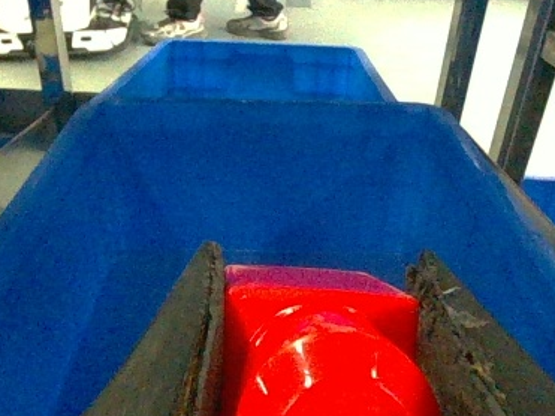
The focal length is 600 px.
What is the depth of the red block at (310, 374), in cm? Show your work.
True size ≈ 2.5 cm
Edges: (223, 374), (422, 374)
Size in the image = 422 - 223 = 199 px
Depth = focal length × true size / size in the image = 600 × 2.5 / 199 = 7.5 cm
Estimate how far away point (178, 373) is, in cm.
6.9
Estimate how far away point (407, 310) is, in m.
0.085
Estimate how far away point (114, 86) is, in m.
0.690
